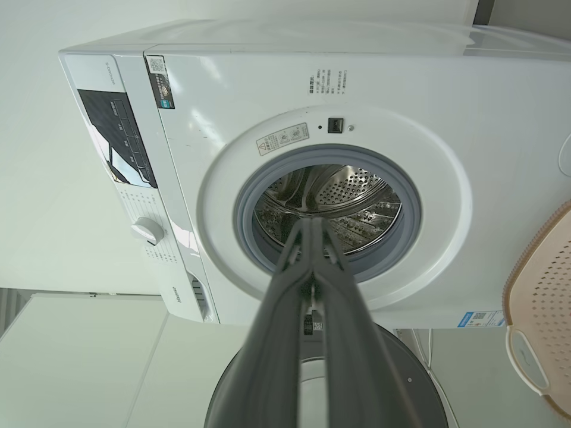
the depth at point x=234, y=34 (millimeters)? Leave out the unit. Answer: 468
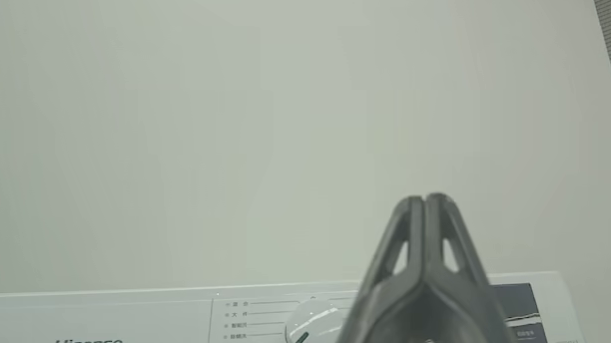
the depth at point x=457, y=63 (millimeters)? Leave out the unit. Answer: 1220
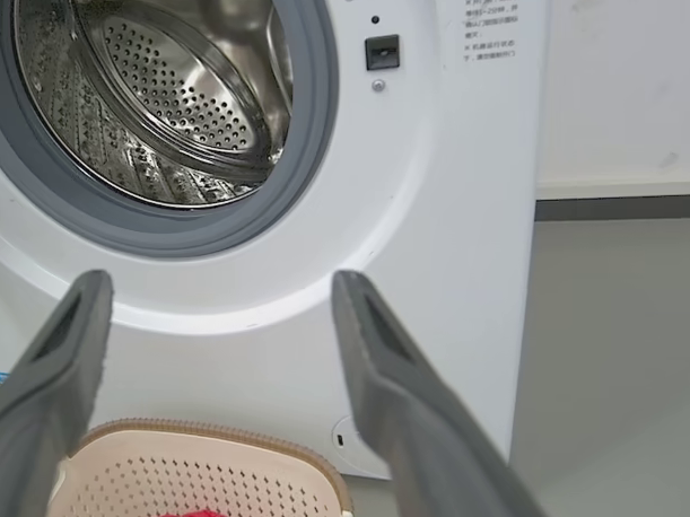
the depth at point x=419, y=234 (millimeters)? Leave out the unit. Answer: 454
